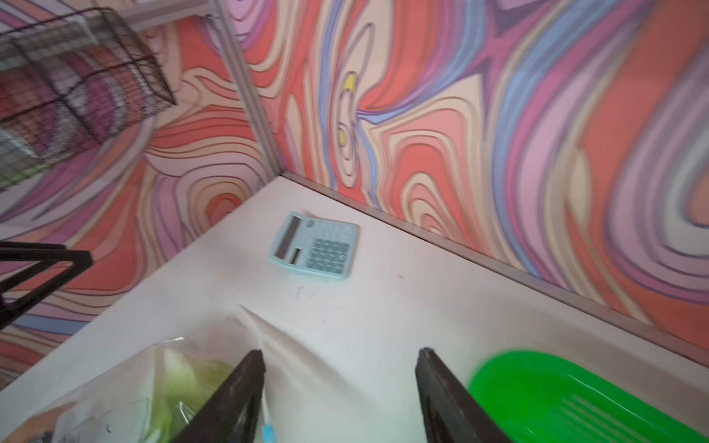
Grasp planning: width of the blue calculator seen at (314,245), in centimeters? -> about 14.8 centimeters
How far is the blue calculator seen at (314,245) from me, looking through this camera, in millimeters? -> about 467 millimeters
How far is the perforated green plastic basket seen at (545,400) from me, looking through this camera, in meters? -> about 0.234 meters
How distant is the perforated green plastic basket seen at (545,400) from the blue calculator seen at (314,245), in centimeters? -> about 35.7 centimeters
